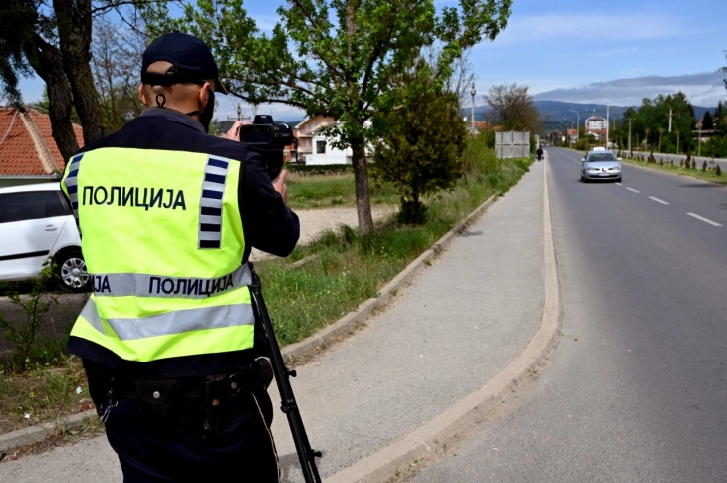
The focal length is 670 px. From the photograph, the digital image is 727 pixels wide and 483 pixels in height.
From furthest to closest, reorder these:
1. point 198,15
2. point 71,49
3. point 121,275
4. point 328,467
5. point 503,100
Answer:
point 503,100, point 198,15, point 71,49, point 328,467, point 121,275

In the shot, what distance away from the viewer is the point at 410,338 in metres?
6.47

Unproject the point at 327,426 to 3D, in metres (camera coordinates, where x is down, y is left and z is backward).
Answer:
(1.22, 0.24, -4.41)

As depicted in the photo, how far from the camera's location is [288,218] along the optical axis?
2025 millimetres

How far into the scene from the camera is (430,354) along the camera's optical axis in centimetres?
597

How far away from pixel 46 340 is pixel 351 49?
231 inches

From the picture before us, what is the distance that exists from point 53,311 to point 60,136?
3.17 meters

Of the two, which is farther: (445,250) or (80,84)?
(445,250)

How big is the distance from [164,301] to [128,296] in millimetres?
104

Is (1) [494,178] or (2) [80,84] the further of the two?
(1) [494,178]

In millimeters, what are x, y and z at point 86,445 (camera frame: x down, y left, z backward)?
(1276, 1733, -4176)

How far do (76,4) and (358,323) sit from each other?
13.0 feet

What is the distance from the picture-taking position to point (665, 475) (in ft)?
12.6

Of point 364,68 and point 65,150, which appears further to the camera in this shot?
point 364,68

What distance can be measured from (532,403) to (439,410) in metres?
0.78

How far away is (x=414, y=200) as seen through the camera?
44.2 feet

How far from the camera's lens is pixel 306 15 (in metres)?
9.99

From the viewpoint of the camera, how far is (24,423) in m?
4.36

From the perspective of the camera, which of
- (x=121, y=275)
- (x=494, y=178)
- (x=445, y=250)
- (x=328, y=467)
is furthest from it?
(x=494, y=178)

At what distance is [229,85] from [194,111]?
8124mm

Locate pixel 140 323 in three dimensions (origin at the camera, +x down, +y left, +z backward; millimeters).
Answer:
(228, 623, -1869)

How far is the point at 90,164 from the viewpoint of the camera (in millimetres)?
1959

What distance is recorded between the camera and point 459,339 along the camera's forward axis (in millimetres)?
6441
